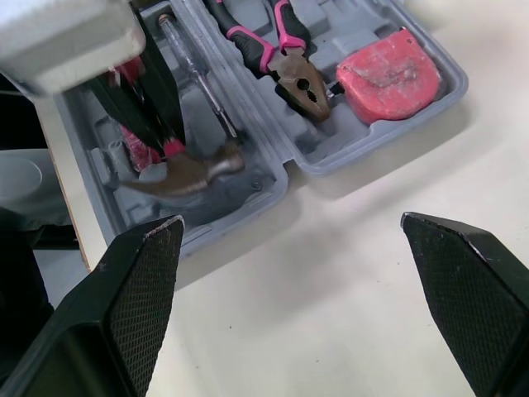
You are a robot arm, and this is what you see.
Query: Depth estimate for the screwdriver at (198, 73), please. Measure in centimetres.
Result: ~23.4 centimetres
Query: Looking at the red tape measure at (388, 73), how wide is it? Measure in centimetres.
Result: ~5.8 centimetres
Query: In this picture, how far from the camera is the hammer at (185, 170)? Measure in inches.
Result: ~7.4 inches
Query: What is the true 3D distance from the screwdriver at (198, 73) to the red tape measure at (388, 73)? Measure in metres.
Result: ~0.130 metres
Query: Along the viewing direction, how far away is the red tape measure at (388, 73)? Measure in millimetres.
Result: ~203 millimetres
